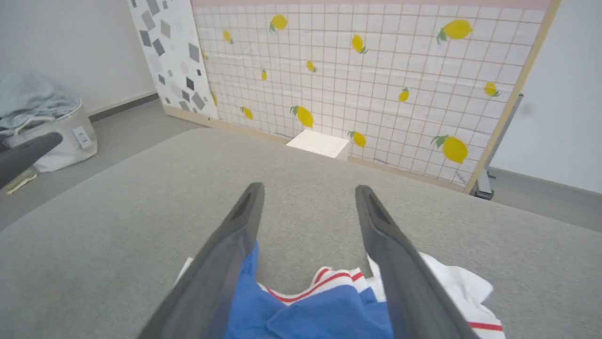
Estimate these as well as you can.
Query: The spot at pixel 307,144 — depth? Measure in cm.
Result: Approximately 89.9 centimeters.
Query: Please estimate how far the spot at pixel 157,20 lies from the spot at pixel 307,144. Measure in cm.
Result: approx 100.9 centimeters
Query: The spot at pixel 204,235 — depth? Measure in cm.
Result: The spot at pixel 204,235 sits about 29.4 centimeters away.
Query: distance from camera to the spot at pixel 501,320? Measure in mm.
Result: That's 209 millimeters.
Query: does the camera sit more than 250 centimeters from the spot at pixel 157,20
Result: no
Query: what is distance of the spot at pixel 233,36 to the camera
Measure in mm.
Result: About 950 millimeters from the camera.
